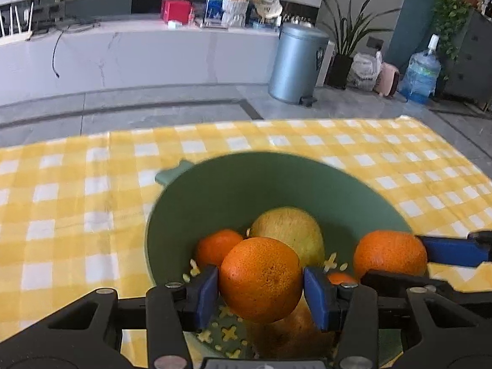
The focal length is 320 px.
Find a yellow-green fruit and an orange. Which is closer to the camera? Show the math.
Yellow-green fruit: at (291, 230), depth ≈ 23.7 cm
Orange: at (261, 274), depth ≈ 13.3 cm
Depths: 13.3 < 23.7
Closer: orange
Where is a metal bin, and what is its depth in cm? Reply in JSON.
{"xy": [297, 62], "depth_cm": 148.7}
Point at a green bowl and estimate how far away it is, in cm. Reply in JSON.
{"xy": [229, 176], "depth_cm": 26.2}
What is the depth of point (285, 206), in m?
0.292
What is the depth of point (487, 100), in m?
2.916
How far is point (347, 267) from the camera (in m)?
0.284
